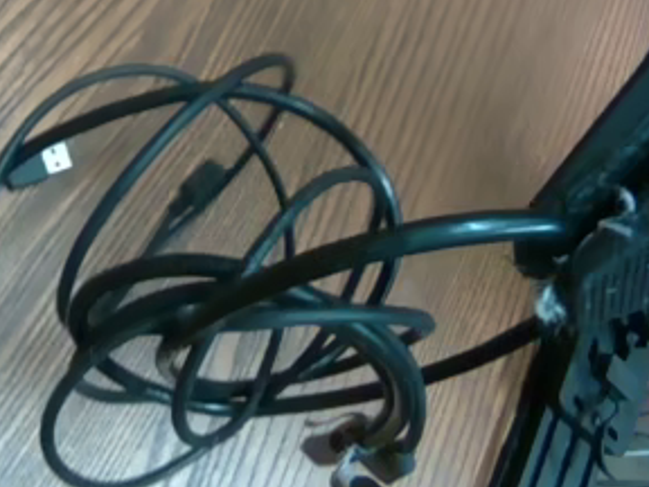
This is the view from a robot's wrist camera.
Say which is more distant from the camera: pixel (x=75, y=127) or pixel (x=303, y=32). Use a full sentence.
Of pixel (x=75, y=127) and pixel (x=303, y=32), the more distant from the viewpoint is pixel (x=303, y=32).

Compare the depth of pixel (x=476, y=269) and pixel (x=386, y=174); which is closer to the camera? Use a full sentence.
When pixel (x=476, y=269) and pixel (x=386, y=174) are compared by distance to the camera, the closer is pixel (x=386, y=174).

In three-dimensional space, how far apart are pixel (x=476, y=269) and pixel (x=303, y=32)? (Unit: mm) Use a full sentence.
Pixel (x=303, y=32) lies at a distance from pixel (x=476, y=269) of about 177 mm.

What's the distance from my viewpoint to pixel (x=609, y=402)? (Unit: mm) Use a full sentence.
Seen from the camera, pixel (x=609, y=402) lies at a depth of 483 mm.

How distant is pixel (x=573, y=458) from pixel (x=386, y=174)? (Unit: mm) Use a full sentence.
The actual distance between pixel (x=386, y=174) and pixel (x=573, y=458) is close to 210 mm.

